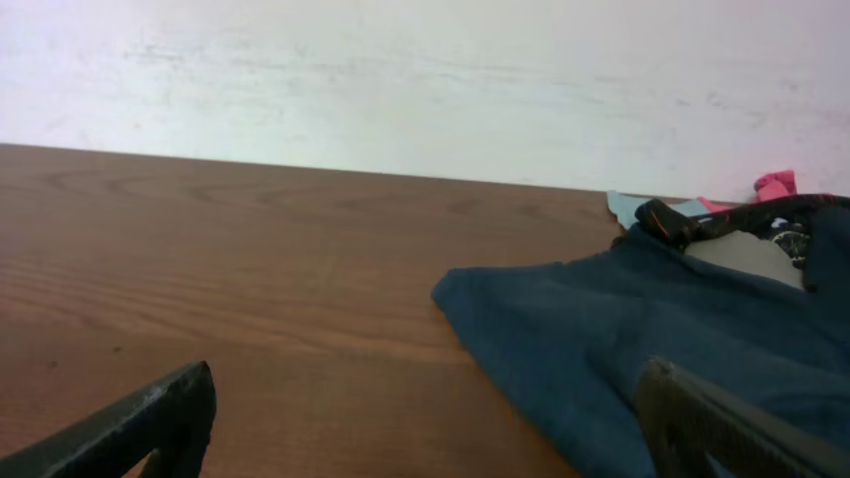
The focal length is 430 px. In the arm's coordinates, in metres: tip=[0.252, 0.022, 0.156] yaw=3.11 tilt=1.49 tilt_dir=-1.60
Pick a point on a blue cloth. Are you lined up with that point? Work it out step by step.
Blue cloth: pixel (562, 325)
Spot straight below the gripper: below the image
Gap right in the image ~ 0.109 m
Gap up in the image ~ 0.188 m
Image right, in the arm's axes = (cos(yaw), sin(yaw)) = (cos(3.11), sin(3.11)) = (-1.000, 0.032)
Image up, in the arm's axes = (-sin(yaw), cos(yaw)) = (-0.032, -1.000)
Move = gap right * image right + gap up * image up = 0.109 * (-1.000, 0.032) + 0.188 * (-0.032, -1.000) = (-0.115, -0.185) m
Goal = tip + move = (0.252, 0.022) + (-0.115, -0.185) = (0.137, -0.163) m
Length of the move = sqrt((-0.115)**2 + (-0.185)**2) = 0.218 m
Lined up (within 0.02 m)? 0.218 >= 0.02, so no
